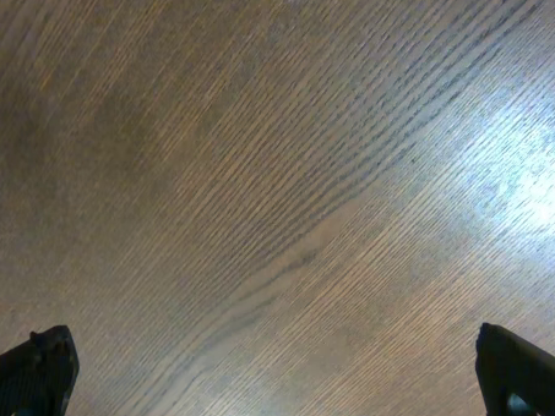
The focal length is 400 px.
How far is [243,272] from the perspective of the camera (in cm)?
22.2

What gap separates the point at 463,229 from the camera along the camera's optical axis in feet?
0.725

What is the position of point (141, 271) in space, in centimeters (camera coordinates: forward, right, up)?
(21.8, -7.5, -3.5)

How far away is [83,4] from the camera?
0.171 metres

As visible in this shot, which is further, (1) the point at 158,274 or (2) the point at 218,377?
(2) the point at 218,377

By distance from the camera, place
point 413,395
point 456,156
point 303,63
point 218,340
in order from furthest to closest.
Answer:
1. point 413,395
2. point 218,340
3. point 456,156
4. point 303,63

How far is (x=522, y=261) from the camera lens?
231 mm

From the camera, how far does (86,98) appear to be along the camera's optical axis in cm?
18.5

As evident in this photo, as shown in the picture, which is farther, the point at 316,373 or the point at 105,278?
the point at 316,373

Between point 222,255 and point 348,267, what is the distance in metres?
0.071

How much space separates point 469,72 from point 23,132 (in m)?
0.218

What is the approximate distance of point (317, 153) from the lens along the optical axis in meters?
0.201

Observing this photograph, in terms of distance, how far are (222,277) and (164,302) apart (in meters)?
0.037

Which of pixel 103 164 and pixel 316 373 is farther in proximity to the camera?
pixel 316 373

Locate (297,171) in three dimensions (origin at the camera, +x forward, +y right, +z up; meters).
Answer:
(0.204, 0.010, 0.019)

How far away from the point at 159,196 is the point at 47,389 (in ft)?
0.418

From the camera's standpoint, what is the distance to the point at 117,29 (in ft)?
0.575

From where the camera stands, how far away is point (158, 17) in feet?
0.573

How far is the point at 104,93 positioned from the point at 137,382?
0.173m

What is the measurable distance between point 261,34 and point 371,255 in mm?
128

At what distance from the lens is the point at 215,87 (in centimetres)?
18.7

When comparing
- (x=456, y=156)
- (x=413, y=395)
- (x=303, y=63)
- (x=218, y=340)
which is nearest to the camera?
(x=303, y=63)

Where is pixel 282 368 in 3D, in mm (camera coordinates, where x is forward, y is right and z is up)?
(247, 3, -100)
